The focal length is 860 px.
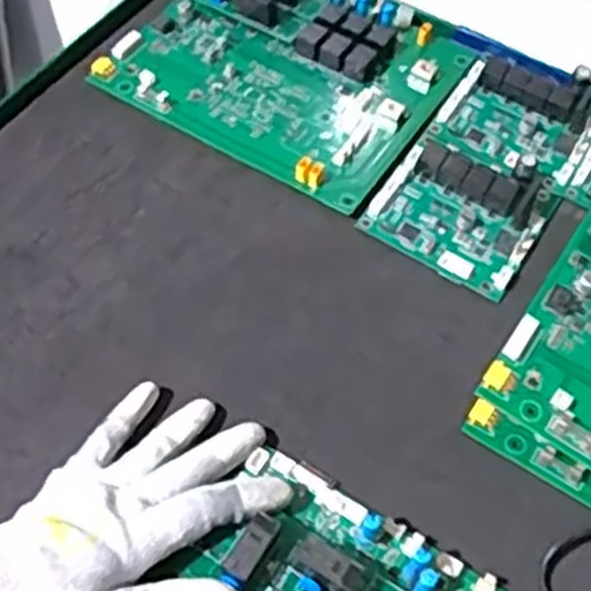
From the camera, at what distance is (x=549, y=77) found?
0.557 meters

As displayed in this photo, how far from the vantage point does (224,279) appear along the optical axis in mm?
482

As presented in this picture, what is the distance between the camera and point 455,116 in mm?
555

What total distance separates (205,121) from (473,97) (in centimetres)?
17.7

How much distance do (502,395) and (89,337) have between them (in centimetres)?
21.6

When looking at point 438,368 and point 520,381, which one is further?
point 438,368

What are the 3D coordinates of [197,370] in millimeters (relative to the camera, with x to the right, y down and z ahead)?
(-52, 40, 455)

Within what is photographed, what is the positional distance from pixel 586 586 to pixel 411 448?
0.102 metres

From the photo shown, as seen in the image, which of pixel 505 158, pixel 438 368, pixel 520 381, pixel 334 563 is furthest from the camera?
pixel 505 158

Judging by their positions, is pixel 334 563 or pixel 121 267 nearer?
pixel 334 563

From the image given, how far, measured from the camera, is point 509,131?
1.792 ft

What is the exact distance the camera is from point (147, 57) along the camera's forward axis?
1.873 feet

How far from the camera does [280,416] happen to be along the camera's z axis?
0.443 meters

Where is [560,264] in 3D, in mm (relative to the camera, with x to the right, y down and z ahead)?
(141, -16, 455)

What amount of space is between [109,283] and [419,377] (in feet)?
0.583

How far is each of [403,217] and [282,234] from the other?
0.244 ft

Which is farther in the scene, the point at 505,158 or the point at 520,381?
the point at 505,158

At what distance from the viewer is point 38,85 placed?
56.3cm

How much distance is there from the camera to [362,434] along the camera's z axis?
0.440m

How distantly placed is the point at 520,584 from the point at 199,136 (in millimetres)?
312

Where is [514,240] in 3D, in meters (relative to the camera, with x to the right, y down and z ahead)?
(0.128, -0.032, 0.498)

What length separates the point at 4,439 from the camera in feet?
1.400

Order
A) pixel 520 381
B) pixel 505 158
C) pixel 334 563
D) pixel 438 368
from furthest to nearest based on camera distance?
pixel 505 158, pixel 438 368, pixel 520 381, pixel 334 563
